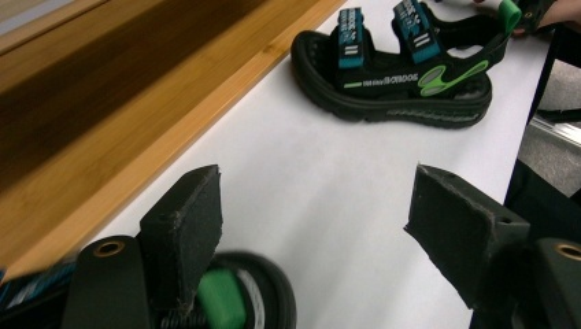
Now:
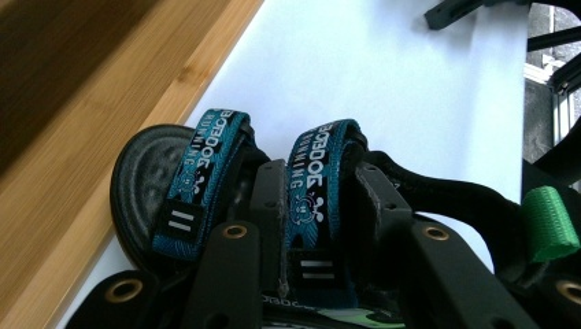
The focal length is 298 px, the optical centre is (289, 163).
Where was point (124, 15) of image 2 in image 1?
[234, 11]
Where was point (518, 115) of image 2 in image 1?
[524, 116]
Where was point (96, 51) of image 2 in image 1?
[214, 29]
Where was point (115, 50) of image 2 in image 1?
[226, 30]
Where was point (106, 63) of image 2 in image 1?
[218, 36]
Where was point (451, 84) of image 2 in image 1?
hidden
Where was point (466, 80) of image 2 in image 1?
hidden
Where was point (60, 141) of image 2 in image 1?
[184, 74]
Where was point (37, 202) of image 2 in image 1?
[165, 103]
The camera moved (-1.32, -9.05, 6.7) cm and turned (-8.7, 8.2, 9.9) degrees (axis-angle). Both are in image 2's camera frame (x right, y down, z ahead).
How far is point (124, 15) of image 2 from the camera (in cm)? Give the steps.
Same point in image 1: (234, 11)
Lens distortion: small
Corrected for the turn = (234, 11) rotated by (8.7, -8.2, -9.9) degrees = (147, -42)
Parallax in y = -42 - 15 = -57 px
Pixels from centre = -42 - 163 = -205 px
Depth = (focal length * move down - pixels from centre * move ahead) / parallax = (298 * (-9.05) - (-205) * 6.7) / (-57) = (-2696.9 - (-1373.5)) / (-57) = -1323.4 / (-57) = 23.2 cm
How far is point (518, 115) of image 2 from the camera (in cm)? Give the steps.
Same point in image 1: (524, 116)
Lens distortion: small
Corrected for the turn = (524, 116) rotated by (8.7, -8.2, -9.9) degrees = (456, 40)
Parallax in y = 40 - 115 = -75 px
Pixels from centre = 40 - 163 = -123 px
Depth = (focal length * move down - pixels from centre * move ahead) / parallax = (298 * (-9.05) - (-123) * 6.7) / (-75) = (-2696.9 - (-824.1)) / (-75) = -1872.8 / (-75) = 25.0 cm
